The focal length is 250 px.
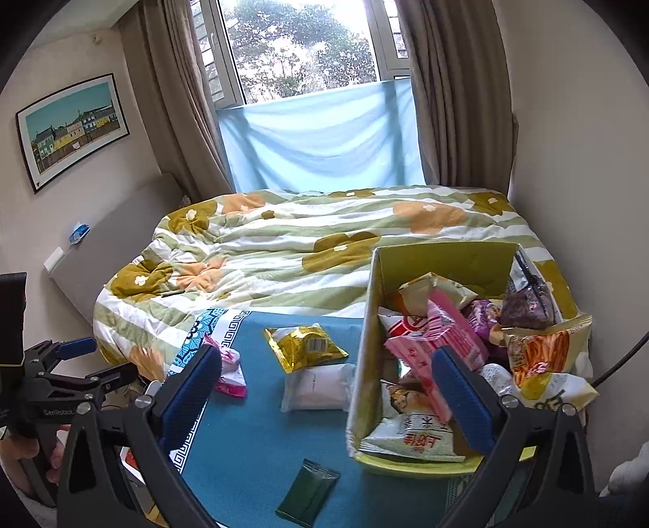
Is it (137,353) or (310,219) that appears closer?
(137,353)

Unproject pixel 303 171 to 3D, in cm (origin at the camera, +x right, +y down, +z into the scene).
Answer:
(-13.9, -65.9, 146.6)

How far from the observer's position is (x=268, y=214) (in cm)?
114.8

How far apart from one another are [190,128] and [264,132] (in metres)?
0.468

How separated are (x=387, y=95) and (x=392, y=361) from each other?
137.0 cm

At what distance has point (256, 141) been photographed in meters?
1.371

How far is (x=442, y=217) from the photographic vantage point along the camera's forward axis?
34.24 inches

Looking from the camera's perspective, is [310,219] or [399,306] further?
[310,219]

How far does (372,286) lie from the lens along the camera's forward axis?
0.321 m

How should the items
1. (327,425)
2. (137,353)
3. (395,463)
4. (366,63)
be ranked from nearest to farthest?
(395,463), (327,425), (137,353), (366,63)

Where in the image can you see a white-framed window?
(300, 48)

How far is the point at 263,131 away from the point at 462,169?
120.5 centimetres

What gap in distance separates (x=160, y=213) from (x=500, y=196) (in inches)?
74.21

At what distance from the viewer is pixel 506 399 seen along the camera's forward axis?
2.47 inches

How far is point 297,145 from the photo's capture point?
4.476 ft

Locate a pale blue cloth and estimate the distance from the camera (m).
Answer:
(320,142), 1.336 m

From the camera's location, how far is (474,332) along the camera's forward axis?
0.257m

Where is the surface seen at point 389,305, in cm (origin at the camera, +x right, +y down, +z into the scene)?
(9.7, 4.4, 36.7)

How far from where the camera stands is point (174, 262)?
986mm
